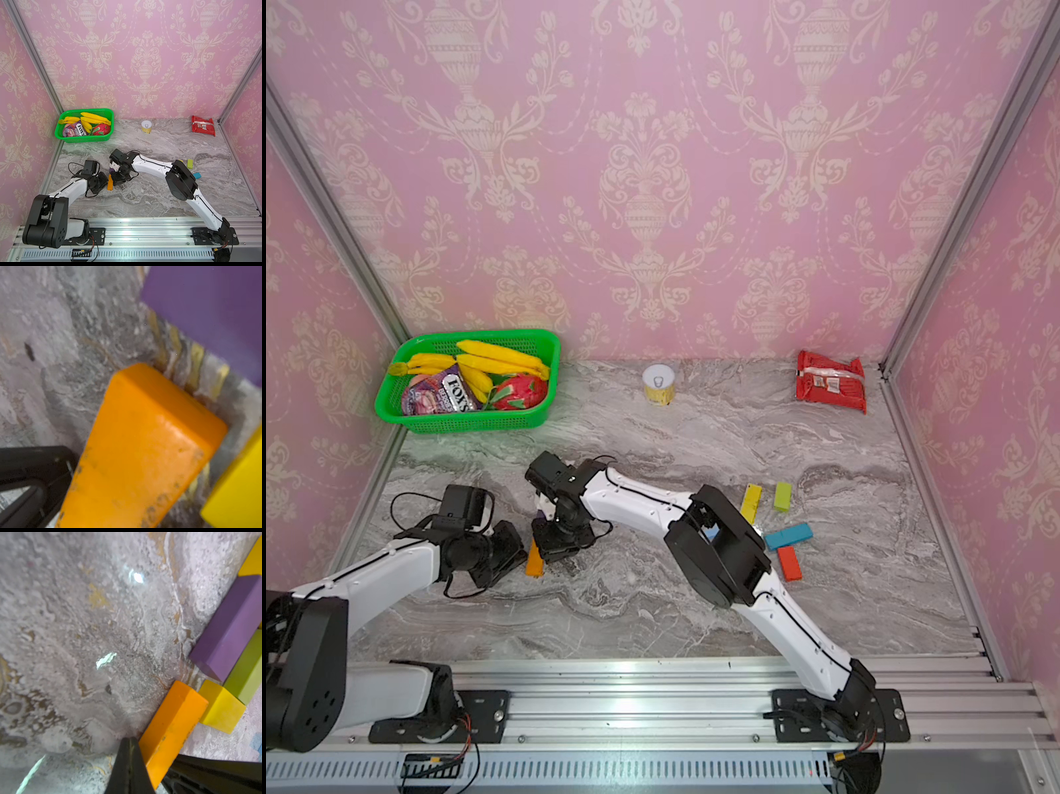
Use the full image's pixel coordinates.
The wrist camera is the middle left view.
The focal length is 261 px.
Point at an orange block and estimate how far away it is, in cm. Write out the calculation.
Pixel: (137, 476)
Edges: (83, 453), (164, 516)
Size in the image = √((164 − 83)² + (516 − 453)²) = 103 px
Actual size ≈ 2.8 cm
Distance = focal length × actual size ÷ size in the image = 261 × 2.8 ÷ 103 = 7.1 cm
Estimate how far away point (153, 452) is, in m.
0.062
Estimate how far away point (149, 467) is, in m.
0.064
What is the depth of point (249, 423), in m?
0.063
